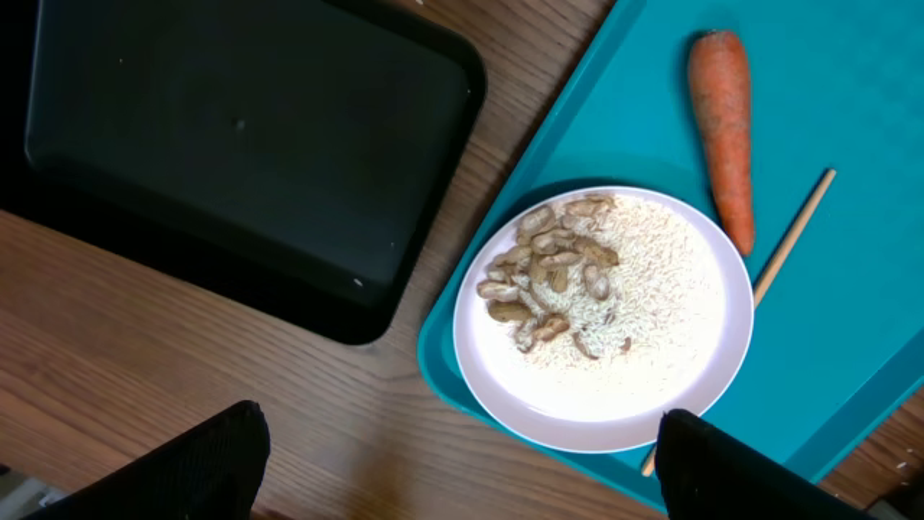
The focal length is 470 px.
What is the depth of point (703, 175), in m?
0.280
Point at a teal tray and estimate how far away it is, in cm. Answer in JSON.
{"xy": [832, 369], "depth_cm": 31.9}
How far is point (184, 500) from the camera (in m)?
0.069
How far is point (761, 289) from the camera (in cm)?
29.9
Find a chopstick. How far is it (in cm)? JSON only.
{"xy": [797, 228], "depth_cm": 28.6}
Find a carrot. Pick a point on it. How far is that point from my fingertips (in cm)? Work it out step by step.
Where the fingertips would meet: at (458, 427), depth ≈ 9.5 cm
Carrot: at (716, 67), depth ≈ 23.8 cm
Forward = object depth - fingertip depth = 23.8 - 9.5 = 14.3 cm
Right of the fingertips ≈ 13.1 cm
Down from the fingertips ≈ -13.3 cm
Total distance = √(forward² + right² + down²) = √(14.3² + 13.1² + (-13.3)²) = 23.5 cm
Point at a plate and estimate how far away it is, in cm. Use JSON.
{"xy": [579, 431], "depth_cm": 33.1}
